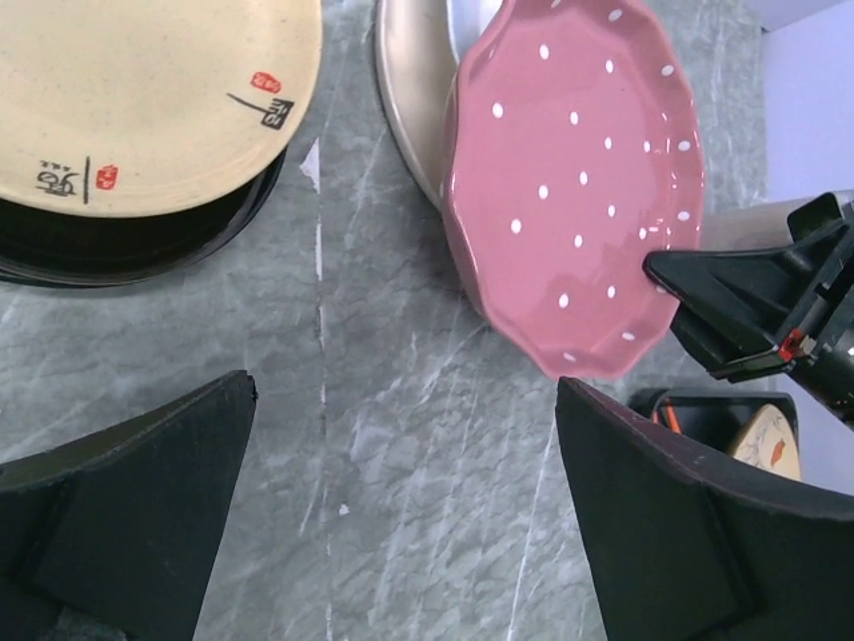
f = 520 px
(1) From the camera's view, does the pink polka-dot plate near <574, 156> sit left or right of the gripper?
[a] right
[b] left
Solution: a
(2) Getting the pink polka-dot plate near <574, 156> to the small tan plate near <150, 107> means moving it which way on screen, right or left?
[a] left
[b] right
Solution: a
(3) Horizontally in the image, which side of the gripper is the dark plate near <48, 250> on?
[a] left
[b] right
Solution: a
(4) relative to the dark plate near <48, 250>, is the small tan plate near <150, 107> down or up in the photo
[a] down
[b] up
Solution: b
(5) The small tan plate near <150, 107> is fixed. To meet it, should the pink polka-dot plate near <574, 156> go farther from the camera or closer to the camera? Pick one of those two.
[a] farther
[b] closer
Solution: b
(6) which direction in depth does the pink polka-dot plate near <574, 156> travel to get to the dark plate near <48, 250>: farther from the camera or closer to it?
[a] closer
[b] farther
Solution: a
